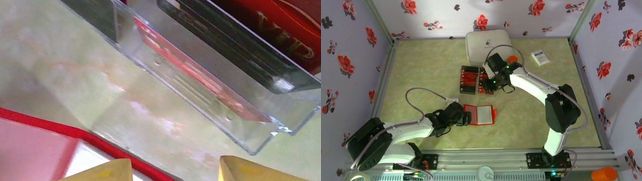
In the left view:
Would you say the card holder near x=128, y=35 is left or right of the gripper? It's left for the card holder near x=128, y=35.
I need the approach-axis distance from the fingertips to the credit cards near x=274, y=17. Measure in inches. The credit cards near x=274, y=17: 1.5 inches.
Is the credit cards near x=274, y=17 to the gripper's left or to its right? Going by the photo, right.
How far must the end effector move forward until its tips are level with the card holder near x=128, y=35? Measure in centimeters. 11.6 centimeters.
